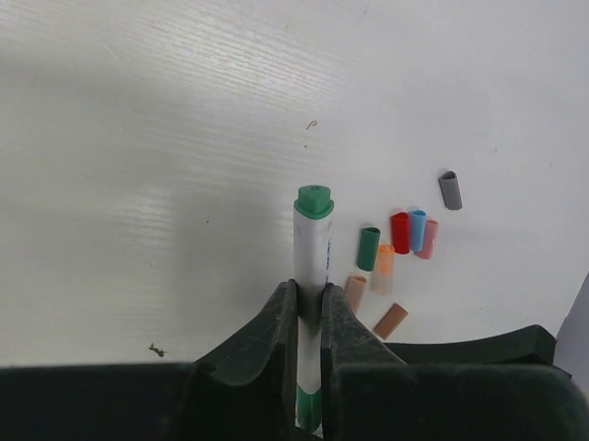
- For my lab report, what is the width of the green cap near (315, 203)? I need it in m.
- 0.013 m
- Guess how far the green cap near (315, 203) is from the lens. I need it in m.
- 0.123 m
